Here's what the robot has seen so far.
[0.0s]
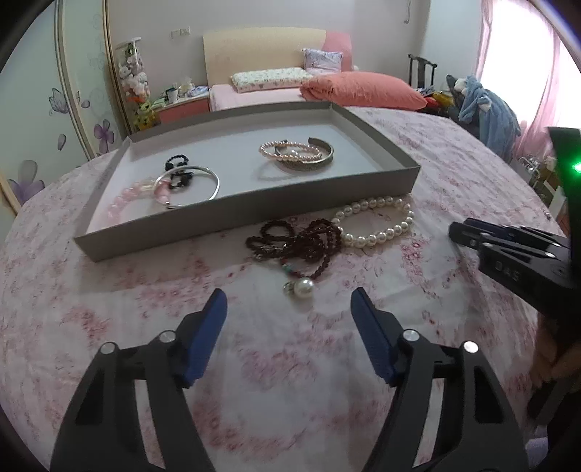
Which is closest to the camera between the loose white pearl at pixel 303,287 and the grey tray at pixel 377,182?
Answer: The loose white pearl.
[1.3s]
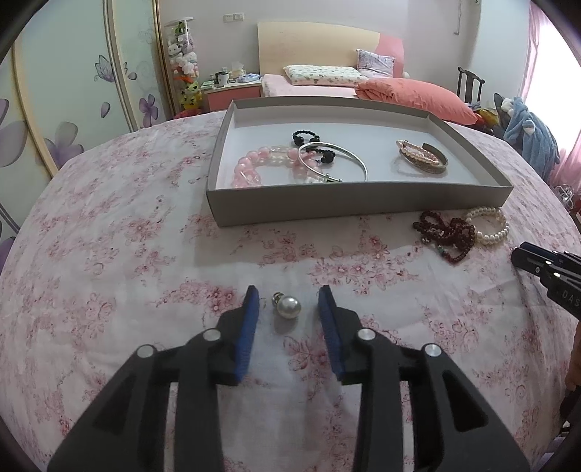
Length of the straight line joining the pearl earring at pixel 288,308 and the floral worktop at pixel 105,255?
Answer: 158 millimeters.
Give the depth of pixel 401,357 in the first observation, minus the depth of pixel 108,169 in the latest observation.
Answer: -167 millimeters.
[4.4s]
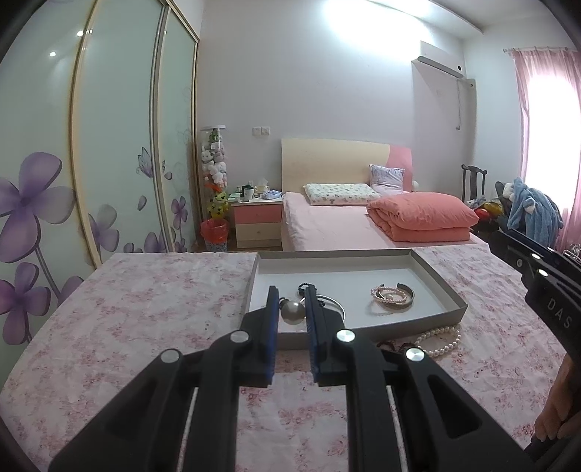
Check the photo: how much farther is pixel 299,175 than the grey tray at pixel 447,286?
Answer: 1926 millimeters.
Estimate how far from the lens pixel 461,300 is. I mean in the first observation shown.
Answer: 131 millimeters.
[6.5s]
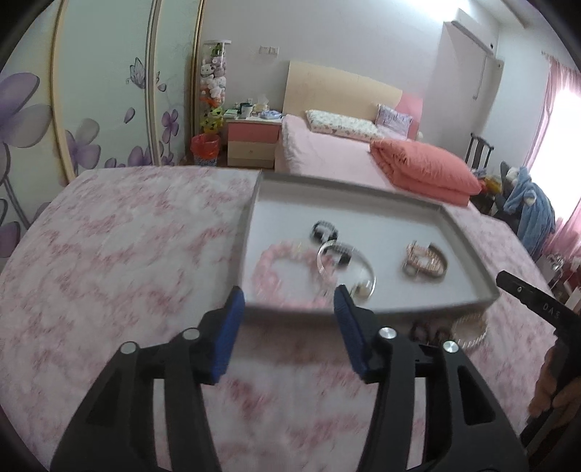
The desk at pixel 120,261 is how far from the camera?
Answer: 190 millimeters.
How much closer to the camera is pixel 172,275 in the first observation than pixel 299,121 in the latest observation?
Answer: 1654 millimeters.
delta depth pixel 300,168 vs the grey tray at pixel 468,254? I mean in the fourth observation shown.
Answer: 845 millimeters.
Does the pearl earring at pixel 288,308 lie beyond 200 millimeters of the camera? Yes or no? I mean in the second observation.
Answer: No.
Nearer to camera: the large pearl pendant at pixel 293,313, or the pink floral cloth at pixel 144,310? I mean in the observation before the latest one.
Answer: The large pearl pendant.
